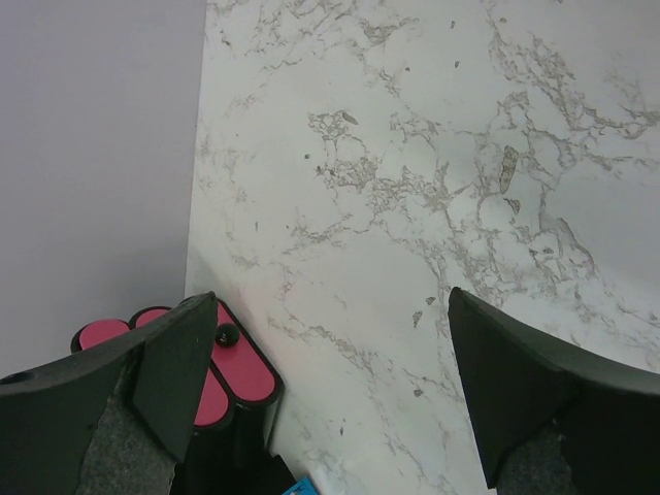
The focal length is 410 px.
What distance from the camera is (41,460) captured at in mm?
62

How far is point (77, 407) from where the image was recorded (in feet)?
0.23

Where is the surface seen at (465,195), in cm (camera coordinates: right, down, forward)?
(8.1, -3.4, 25.3)

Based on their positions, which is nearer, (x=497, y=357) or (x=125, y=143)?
(x=497, y=357)

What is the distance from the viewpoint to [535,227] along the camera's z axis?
0.23 meters

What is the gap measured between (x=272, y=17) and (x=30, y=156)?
0.980ft

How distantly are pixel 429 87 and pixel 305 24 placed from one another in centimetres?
14.2

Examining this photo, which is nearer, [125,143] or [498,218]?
[498,218]

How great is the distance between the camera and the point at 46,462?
0.06 m

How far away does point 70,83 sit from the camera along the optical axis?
1.360 ft

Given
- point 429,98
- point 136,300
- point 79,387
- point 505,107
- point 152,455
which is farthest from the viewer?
point 136,300

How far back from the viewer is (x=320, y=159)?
1.156 ft

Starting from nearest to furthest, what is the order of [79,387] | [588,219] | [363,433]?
[79,387] → [588,219] → [363,433]

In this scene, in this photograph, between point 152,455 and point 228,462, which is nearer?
point 152,455

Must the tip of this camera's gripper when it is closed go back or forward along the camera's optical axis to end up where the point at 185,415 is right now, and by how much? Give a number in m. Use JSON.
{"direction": "back", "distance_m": 0.032}

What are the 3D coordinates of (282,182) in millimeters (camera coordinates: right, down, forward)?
(-53, -67, 403)

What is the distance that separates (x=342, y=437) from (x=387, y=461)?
0.06 metres

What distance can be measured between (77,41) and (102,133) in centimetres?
9.7

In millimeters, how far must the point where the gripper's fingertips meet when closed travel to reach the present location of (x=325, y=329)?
250

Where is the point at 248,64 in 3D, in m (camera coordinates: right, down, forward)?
(-0.090, -0.189, 0.411)

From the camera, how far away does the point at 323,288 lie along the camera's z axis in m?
0.38

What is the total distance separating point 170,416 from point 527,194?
0.674ft

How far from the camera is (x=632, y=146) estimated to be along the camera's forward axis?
18.4cm

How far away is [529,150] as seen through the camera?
0.720 feet

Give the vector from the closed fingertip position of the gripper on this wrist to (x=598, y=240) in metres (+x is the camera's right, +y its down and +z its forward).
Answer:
(0.134, -0.023, 0.052)

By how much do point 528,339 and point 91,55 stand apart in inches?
19.19

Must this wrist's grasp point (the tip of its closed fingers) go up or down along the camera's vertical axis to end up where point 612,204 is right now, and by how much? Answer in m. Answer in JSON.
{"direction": "up", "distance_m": 0.040}
